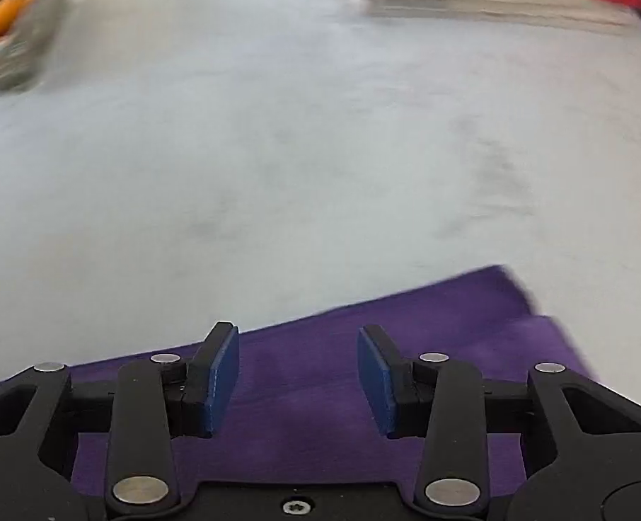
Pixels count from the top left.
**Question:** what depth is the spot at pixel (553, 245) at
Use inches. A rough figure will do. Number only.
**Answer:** 11

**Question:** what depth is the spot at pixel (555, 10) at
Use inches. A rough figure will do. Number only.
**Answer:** 15

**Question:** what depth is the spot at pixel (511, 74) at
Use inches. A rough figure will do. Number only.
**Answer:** 14

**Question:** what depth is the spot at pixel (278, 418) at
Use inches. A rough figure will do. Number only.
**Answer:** 8

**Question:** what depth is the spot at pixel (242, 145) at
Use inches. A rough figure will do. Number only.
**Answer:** 11

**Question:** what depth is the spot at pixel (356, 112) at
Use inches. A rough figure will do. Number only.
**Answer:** 12

